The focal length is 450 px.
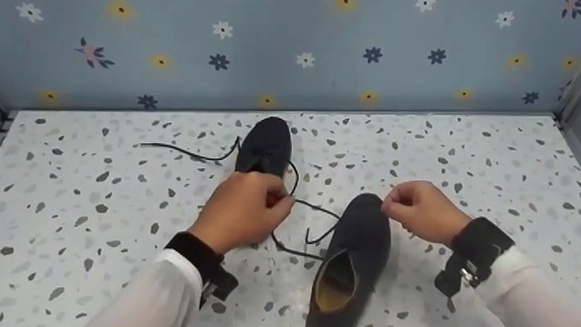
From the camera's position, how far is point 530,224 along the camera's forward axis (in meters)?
0.762

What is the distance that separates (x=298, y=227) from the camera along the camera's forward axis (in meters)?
0.754

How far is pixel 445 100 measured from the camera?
3.121 ft

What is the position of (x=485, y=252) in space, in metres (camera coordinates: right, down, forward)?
(0.233, 0.106, 0.515)

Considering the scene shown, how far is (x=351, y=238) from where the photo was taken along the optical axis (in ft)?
2.101

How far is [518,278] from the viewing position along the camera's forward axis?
1.568 ft

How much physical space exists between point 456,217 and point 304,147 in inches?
14.80

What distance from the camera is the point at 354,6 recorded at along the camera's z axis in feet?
2.550

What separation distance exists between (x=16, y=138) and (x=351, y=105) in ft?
2.071

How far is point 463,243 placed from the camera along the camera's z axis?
53.8 cm

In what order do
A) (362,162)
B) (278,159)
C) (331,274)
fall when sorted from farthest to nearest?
(362,162), (278,159), (331,274)

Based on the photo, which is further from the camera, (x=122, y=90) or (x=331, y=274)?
(x=122, y=90)

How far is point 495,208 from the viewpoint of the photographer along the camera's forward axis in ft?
2.574

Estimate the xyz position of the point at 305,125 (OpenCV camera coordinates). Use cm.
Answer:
(3.1, -7.7, 90.7)

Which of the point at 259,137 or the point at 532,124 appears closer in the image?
the point at 259,137

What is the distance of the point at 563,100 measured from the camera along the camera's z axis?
0.954 metres

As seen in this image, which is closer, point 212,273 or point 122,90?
point 212,273

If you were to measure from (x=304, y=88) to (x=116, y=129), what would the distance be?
37.0 centimetres

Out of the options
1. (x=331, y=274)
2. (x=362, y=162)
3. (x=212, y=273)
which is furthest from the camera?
(x=362, y=162)

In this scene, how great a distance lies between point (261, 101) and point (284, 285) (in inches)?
15.88

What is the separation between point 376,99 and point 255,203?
1.616ft

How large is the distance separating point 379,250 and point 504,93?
0.523 m

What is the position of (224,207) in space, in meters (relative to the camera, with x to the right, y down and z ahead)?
(-0.074, 0.051, 0.532)
